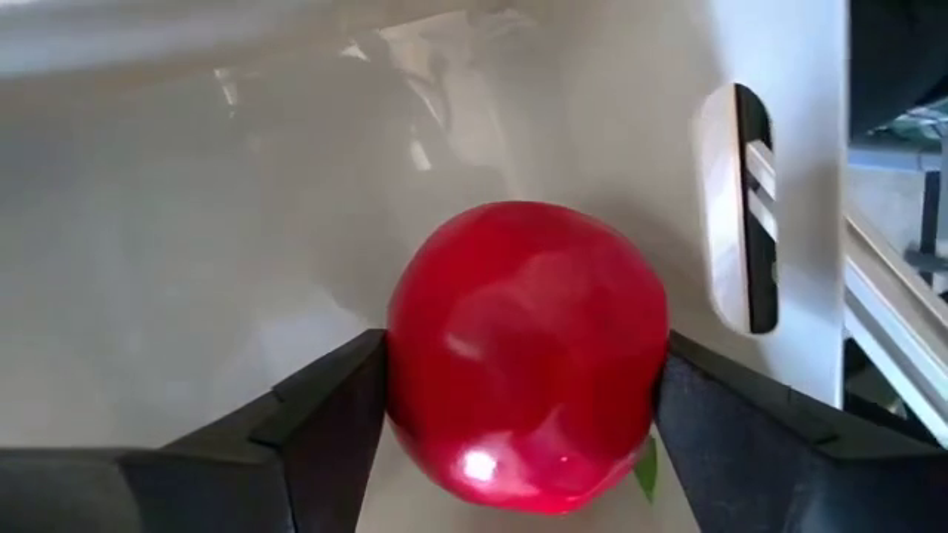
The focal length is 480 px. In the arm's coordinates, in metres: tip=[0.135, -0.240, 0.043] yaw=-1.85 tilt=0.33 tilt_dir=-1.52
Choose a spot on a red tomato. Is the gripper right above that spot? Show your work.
Red tomato: pixel (528, 356)
Spot straight below the gripper: (521, 354)
Offset right in the image ~ -0.007 m
Offset up in the image ~ 0.009 m
Image right, in the arm's axes = (cos(yaw), sin(yaw)) = (cos(-1.85), sin(-1.85)) = (-0.276, -0.961)
Image up, in the arm's axes = (-sin(yaw), cos(yaw)) = (0.961, -0.276)
Move = offset right * image right + offset up * image up = -0.007 * (-0.276, -0.961) + 0.009 * (0.961, -0.276) = (0.011, 0.004) m
Target = tip + move = (0.135, -0.240) + (0.011, 0.004) = (0.146, -0.236) m
Length of the move = sqrt(0.011**2 + 0.004**2) = 0.012 m
Lined up (within 0.02 m)? 0.012 < 0.02, so yes
